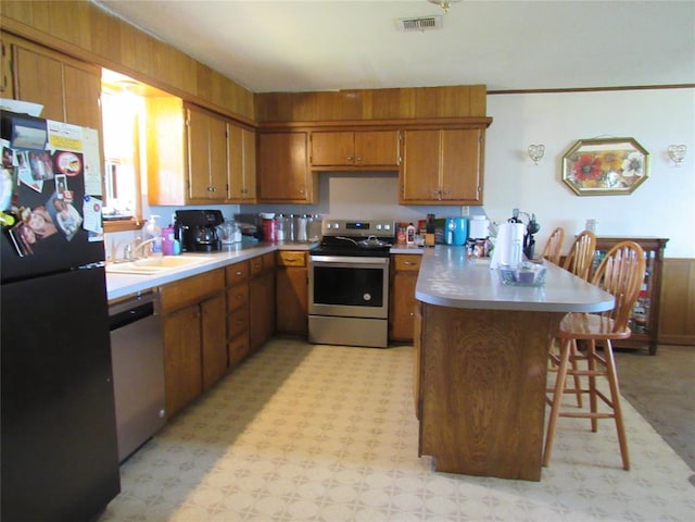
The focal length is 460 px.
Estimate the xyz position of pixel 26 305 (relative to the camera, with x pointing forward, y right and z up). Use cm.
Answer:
(144, -101, -14)

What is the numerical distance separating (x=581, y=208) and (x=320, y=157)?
253cm

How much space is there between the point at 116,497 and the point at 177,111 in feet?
8.01

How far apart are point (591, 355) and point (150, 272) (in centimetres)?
255

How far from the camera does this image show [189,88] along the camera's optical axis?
10.8 ft

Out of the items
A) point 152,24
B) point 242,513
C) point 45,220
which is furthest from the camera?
point 152,24

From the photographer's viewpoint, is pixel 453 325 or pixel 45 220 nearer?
pixel 45 220

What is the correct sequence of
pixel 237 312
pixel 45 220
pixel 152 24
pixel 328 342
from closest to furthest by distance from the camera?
pixel 45 220, pixel 152 24, pixel 237 312, pixel 328 342

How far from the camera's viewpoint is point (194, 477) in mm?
2184

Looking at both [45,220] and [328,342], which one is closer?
[45,220]

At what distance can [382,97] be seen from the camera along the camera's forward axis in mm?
4234

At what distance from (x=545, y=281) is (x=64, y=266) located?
217cm

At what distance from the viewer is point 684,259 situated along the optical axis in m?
4.12

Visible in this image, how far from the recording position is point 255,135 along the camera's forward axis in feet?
14.7

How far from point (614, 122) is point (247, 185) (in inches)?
137

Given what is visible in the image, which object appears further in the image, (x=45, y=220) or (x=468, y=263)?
(x=468, y=263)

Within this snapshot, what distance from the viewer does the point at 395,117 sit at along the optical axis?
4203 mm

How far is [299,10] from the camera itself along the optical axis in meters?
2.59

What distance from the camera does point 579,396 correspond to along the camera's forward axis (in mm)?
2875

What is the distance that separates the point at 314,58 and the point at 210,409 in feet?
8.46

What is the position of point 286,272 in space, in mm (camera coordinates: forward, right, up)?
(4223, -566, -105)

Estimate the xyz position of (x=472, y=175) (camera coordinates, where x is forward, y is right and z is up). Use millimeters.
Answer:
(4184, 1146, 779)

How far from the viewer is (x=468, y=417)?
85.0 inches
